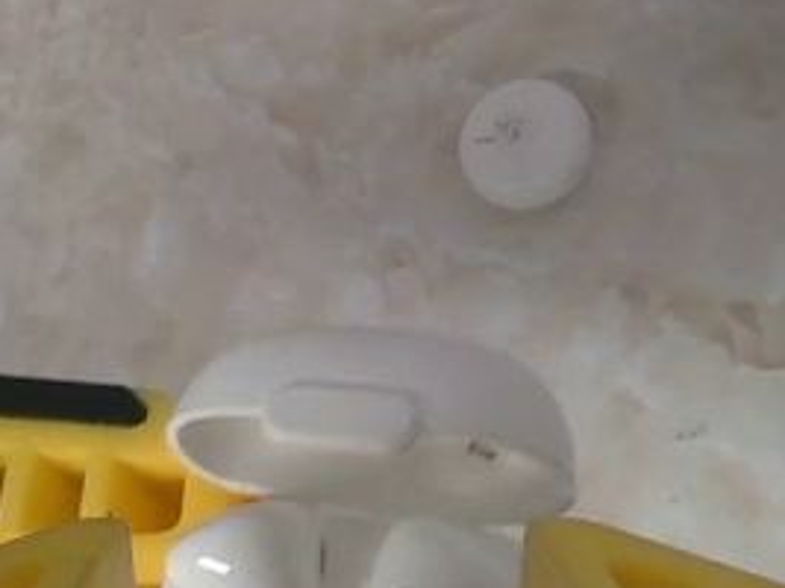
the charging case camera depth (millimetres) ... 118
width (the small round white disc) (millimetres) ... 47
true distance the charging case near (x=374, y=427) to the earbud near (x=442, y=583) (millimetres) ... 19
